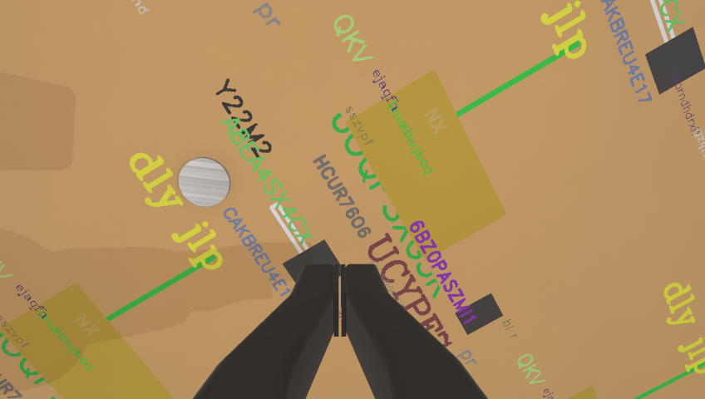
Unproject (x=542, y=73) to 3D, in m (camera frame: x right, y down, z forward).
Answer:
(0.069, -0.046, 0.141)

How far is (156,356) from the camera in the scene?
156mm

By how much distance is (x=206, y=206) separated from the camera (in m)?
0.14

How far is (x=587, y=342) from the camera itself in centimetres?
16.8

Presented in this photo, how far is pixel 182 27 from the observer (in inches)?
5.11

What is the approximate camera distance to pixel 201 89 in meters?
0.14

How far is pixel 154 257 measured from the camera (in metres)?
0.15

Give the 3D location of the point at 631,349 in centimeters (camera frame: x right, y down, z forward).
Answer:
(12.3, 6.6, 17.0)

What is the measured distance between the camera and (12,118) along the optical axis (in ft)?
0.44

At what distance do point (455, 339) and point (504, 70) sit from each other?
4.30 inches

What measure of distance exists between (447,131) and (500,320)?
0.08 meters

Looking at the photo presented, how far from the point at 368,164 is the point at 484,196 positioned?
0.05 metres

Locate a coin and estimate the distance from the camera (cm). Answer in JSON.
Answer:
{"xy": [204, 182], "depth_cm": 14.0}

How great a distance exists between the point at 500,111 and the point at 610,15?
1.97 inches

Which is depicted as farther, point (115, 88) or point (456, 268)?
point (456, 268)

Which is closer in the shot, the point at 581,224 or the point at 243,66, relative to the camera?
the point at 243,66

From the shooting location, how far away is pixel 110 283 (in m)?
0.15

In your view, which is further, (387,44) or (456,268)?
(456,268)
